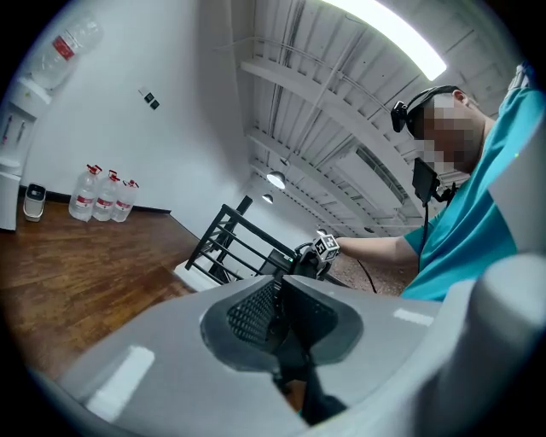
**Question:** In this picture, how far from the camera is the point at (294, 161)?
**Answer:** 3.32 m

**Question:** Of the point at (380, 153) and the point at (327, 182), which is a longer way from the camera?
**Answer:** The point at (327, 182)

**Question:** What is the true 3D distance from the point at (380, 153) to the point at (294, 161)?
**Answer:** 2.12 m

